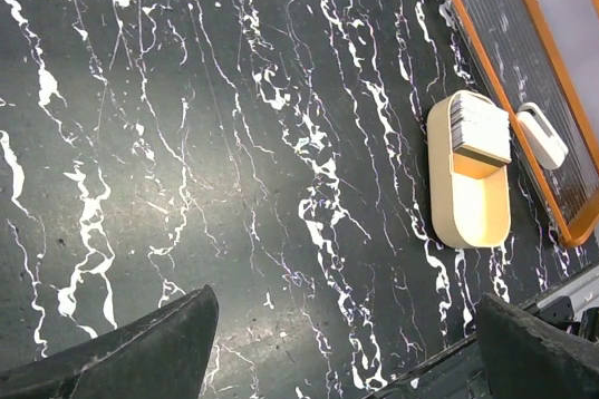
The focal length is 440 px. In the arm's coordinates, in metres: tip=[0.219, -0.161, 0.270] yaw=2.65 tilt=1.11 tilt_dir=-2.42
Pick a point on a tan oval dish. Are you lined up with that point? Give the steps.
Tan oval dish: pixel (473, 208)
Going straight down, the gripper lands at: (168, 292)
Gap right in the image: about 0.358 m
Gap up in the image: about 0.108 m
Image right, in the arm's axes = (cos(yaw), sin(yaw)) = (cos(2.65), sin(2.65)) = (-0.882, 0.472)
Image up, in the arm's axes = (-sin(yaw), cos(yaw)) = (-0.472, -0.882)
Move = gap right * image right + gap up * image up = 0.358 * (-0.882, 0.472) + 0.108 * (-0.472, -0.882) = (-0.367, 0.074) m
New position = tip + move = (0.219, -0.161) + (-0.367, 0.074) = (-0.148, -0.087) m
Distance to move = sqrt((-0.367)^2 + 0.074^2) = 0.374 m
Lined up (within 0.02 m)? 0.374 >= 0.02, so no
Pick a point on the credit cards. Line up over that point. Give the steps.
Credit cards: pixel (481, 132)
Going straight down, the gripper lands at: (168, 292)
Gap right in the image: about 0.320 m
Gap up in the image: about 0.187 m
Image right, in the arm's axes = (cos(yaw), sin(yaw)) = (cos(2.65), sin(2.65)) = (-0.882, 0.472)
Image up, in the arm's axes = (-sin(yaw), cos(yaw)) = (-0.472, -0.882)
Move = gap right * image right + gap up * image up = 0.320 * (-0.882, 0.472) + 0.187 * (-0.472, -0.882) = (-0.371, -0.014) m
New position = tip + move = (0.219, -0.161) + (-0.371, -0.014) = (-0.152, -0.175) m
Distance to move = sqrt((-0.371)^2 + (-0.014)^2) = 0.371 m
Lined up before the move (within 0.02 m)? 0.371 >= 0.02, so no
